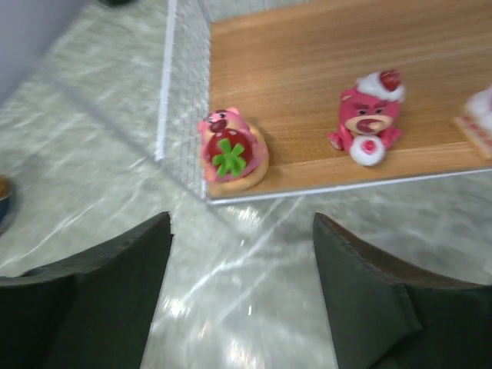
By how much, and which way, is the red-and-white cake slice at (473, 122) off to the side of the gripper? 15.1 centimetres right
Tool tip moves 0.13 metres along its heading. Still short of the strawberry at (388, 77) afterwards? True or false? False
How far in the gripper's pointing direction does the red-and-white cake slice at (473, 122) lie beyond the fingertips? 7.6 centimetres
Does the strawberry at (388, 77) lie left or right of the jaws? Right
